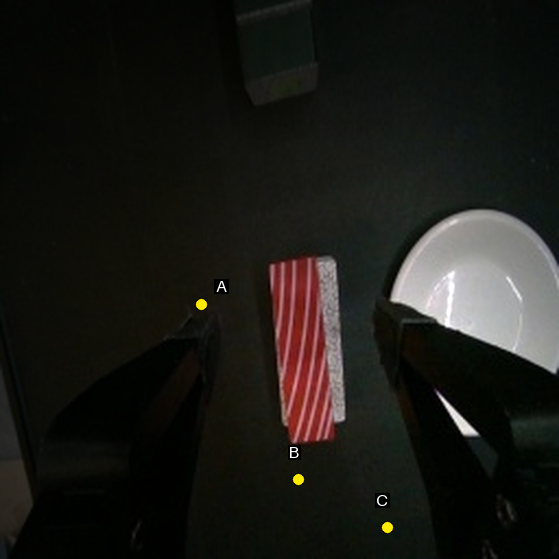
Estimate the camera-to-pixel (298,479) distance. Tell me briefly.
It's roughly 0.219 m from the lens.
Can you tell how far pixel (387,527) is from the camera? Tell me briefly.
Approximately 0.215 m.
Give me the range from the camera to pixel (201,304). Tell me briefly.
I'd say 0.217 m.
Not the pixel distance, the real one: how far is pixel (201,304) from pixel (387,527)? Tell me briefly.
~0.158 m
